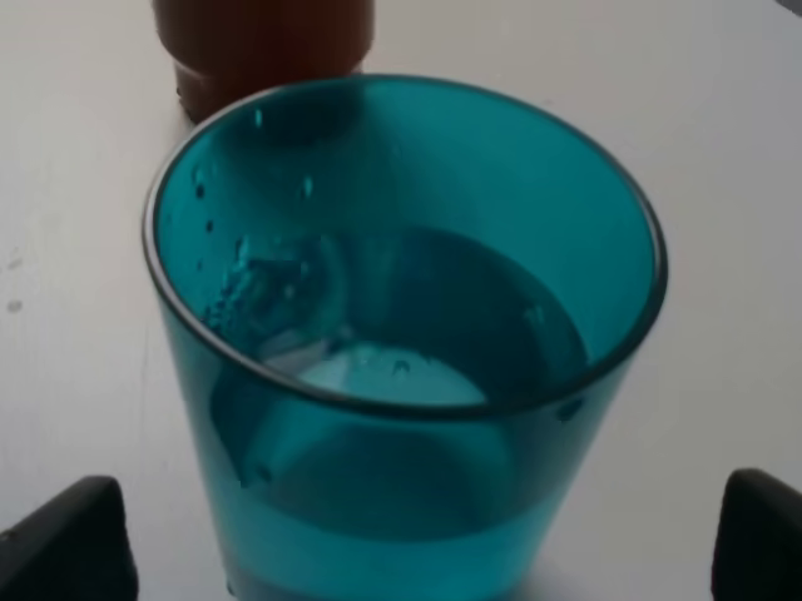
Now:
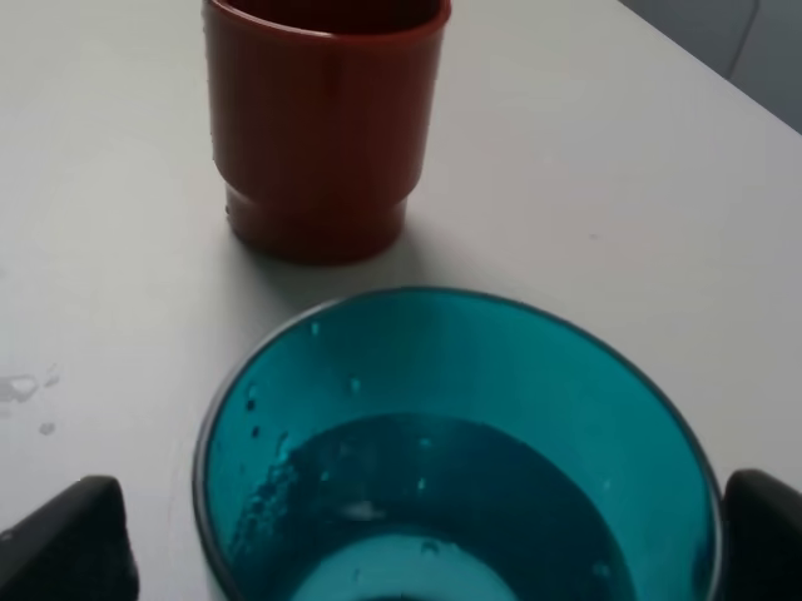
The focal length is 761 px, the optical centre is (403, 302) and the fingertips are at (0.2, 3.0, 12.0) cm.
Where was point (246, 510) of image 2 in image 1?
[209, 307]
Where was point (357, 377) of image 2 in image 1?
[309, 176]
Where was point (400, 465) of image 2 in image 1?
[363, 282]
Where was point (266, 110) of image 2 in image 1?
out of view
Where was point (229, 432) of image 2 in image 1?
[179, 215]
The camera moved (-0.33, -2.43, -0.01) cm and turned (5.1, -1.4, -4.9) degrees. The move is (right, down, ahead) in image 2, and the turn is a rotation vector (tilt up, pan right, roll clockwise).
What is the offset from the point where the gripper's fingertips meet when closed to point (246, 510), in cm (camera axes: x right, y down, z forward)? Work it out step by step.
In image 1: (209, 307)
Lens distortion: small
Without the rotation = (209, 307) rotated by (-5.1, 1.4, 4.9) degrees = (225, 359)
Parallax in y = 359 - 510 = -151 px
Pixels from centre = 359 - 302 = 57 px
Depth = (focal length × move down - pixels from centre × move ahead) / parallax = (761 × (-2.43) - 57 × (-0.01)) / (-151) = (-1849.23 - (-0.57)) / (-151) = -1848.66 / (-151) = 12.2 cm
Right of the camera = (x - centre x) × depth / focal length = (246 - 403) × 12.2 / 761 = -2.5 cm
Down from the camera = (y - centre y) × depth / focal length = (510 - 302) × 12.2 / 761 = 3.3 cm
From the fingertips = (right, down, depth) - fingertips = (-2.5, 3.3, 12.2) - (0.2, 3.0, 12.0) = (-2.7, 0.3, 0.2) cm
Is that point where the fingertips would close? maybe
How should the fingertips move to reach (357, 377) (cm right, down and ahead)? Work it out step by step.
In image 1: (309, 176)
Lens distortion: small
Without the rotation = (309, 176) rotated by (-5.1, 1.4, 4.9) degrees = (337, 238)
Parallax in y = 238 - 377 = -139 px
Pixels from centre = 238 - 302 = -64 px
Depth = (focal length × move down - pixels from centre × move ahead) / parallax = (761 × (-2.43) - (-64) × (-0.01)) / (-139) = (-1849.23 - 0.64) / (-139) = -1849.87 / (-139) = 13.3 cm
Right of the camera = (x - centre x) × depth / focal length = (357 - 403) × 13.3 / 761 = -0.8 cm
Down from the camera = (y - centre y) × depth / focal length = (377 - 302) × 13.3 / 761 = 1.3 cm
From the fingertips = (right, down, depth) - fingertips = (-0.8, 1.3, 13.3) - (0.2, 3.0, 12.0) = (-1.0, -1.7, 1.3) cm
Is that point where the fingertips would close? no
